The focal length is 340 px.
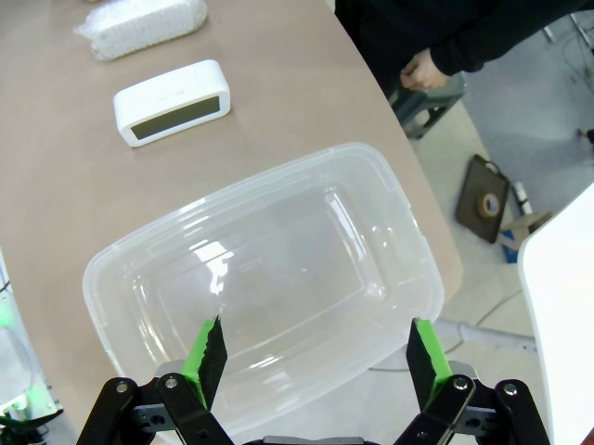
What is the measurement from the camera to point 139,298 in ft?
1.196

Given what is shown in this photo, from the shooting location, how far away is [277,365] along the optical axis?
1.258 ft

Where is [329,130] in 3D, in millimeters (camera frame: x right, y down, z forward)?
(42, -133, 436)

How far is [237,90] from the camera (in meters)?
0.420

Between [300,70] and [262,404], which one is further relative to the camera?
[300,70]

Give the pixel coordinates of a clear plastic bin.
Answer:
(270, 277)

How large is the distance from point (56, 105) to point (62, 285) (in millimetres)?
254

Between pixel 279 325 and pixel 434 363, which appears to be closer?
pixel 434 363

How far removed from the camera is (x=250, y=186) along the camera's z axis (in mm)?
317

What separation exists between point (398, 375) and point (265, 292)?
1207 millimetres

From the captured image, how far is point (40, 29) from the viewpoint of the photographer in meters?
0.375

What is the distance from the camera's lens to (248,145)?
41.4 cm

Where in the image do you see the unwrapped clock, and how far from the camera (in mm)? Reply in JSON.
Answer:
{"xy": [173, 102], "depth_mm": 333}

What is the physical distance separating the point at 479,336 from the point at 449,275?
54.7 cm

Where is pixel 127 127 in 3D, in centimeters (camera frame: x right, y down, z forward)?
(-18.8, -11.2, 32.8)

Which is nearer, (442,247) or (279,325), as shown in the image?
(279,325)

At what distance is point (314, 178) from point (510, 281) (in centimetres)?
159.7

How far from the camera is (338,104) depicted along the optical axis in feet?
1.456

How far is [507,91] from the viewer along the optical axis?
1710 millimetres
